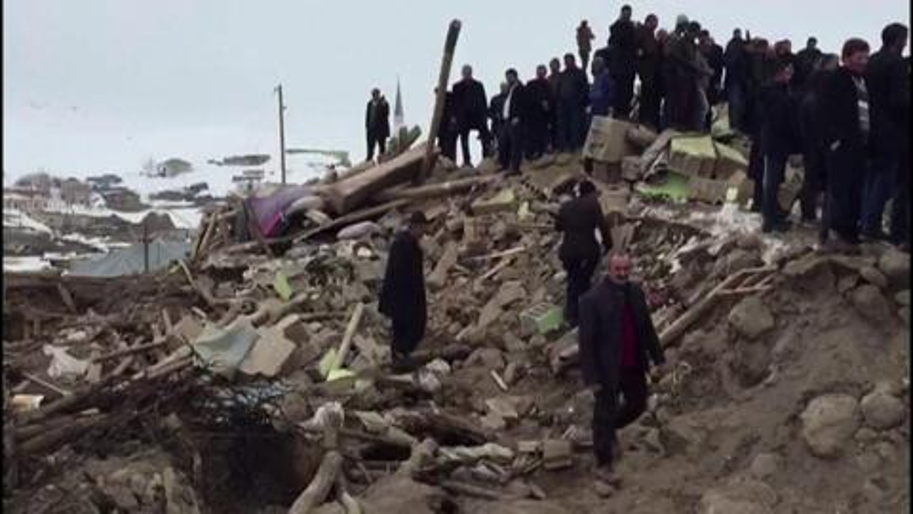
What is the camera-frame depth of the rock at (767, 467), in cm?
819.5
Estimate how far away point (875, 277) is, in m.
8.562
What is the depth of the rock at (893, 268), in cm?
835.5
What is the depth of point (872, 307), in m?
8.531
